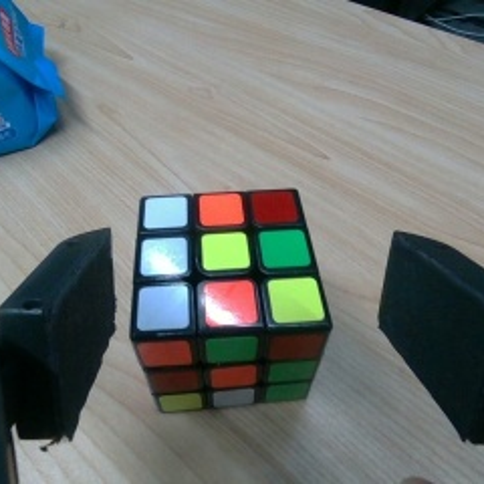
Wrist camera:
The estimated width of the multicoloured puzzle cube is 5.4 cm.
From where the picture was taken, the multicoloured puzzle cube is about 12.6 cm away.
